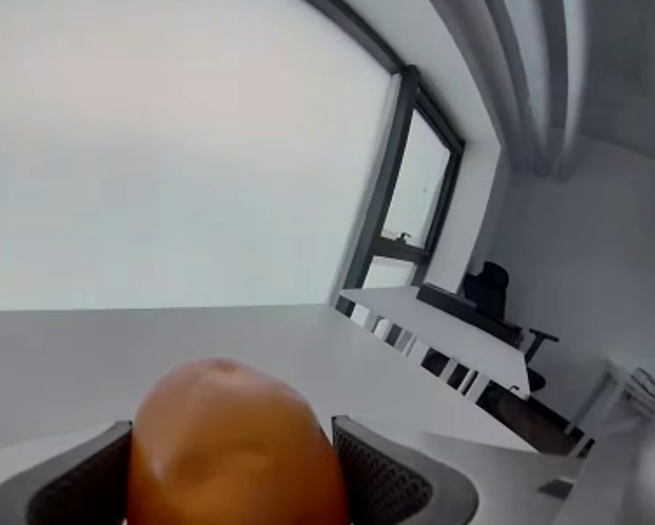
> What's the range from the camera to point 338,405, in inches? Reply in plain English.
Seen from the camera, point 338,405 lies at a depth of 13.8 inches.
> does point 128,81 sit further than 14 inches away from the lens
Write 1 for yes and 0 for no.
1
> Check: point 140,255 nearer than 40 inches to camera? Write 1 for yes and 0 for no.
1
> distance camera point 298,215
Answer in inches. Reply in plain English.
The estimated depth of point 298,215 from the camera is 40.8 inches.
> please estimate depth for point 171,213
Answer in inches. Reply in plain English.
The range from the camera to point 171,213 is 25.6 inches.
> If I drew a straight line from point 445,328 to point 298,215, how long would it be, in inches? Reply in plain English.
The segment joining point 445,328 and point 298,215 has a length of 25.9 inches.
